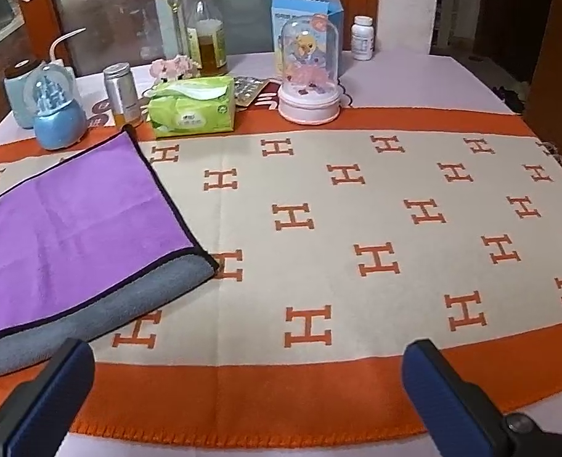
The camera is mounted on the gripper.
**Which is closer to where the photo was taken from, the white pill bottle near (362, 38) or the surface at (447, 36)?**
The white pill bottle near (362, 38)

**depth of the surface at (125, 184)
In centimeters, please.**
50.7 cm

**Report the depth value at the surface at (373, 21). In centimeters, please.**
81.4 cm

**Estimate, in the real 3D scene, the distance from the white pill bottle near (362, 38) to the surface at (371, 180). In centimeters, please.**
45.6 cm

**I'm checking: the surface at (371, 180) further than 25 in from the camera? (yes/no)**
No

